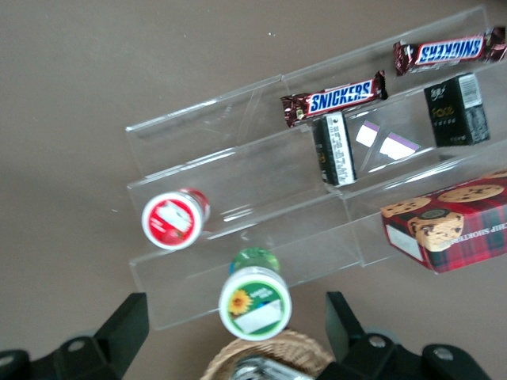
the red-white lid at (173, 215) depth: 0.287 m
gripper opening for the red-white lid at (173, 215): 0.057 m
